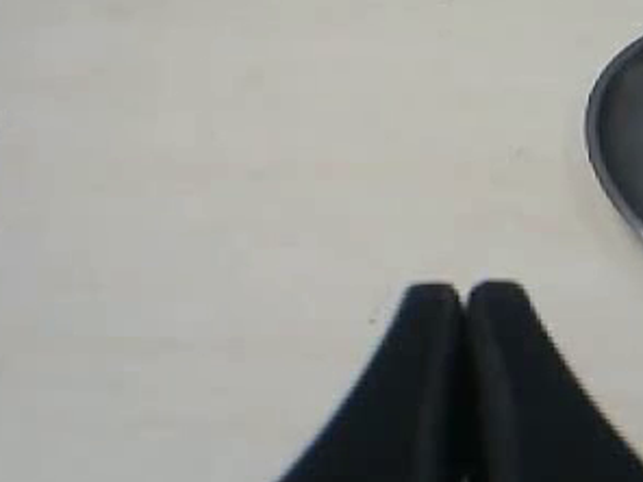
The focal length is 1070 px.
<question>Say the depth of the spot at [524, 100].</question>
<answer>433 millimeters.</answer>
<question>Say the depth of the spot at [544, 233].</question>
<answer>374 millimeters.</answer>
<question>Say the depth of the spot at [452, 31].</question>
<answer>475 millimeters.</answer>
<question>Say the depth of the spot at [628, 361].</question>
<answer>331 millimeters.</answer>
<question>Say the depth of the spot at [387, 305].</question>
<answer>355 millimeters.</answer>
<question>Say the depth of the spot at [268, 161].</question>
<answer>414 millimeters.</answer>
